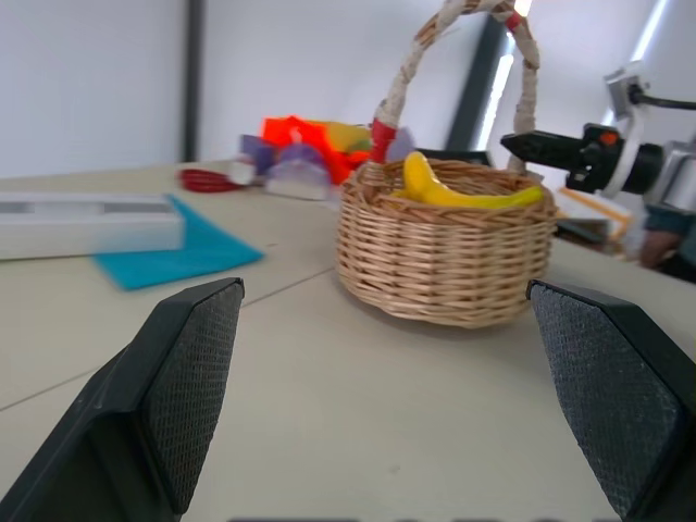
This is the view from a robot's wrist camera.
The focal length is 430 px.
z offset pixel (50, 387) from pixel (580, 318): 164 millimeters
z offset pixel (500, 276) from pixel (169, 442): 268 millimeters
z offset pixel (641, 170) from pixel (604, 302): 296 millimeters
pixel (119, 359) depth value: 65 millimeters
est. distance pixel (641, 170) to pixel (119, 359): 435 millimeters
3D distance between pixel (50, 387) and pixel (580, 318): 279 millimeters
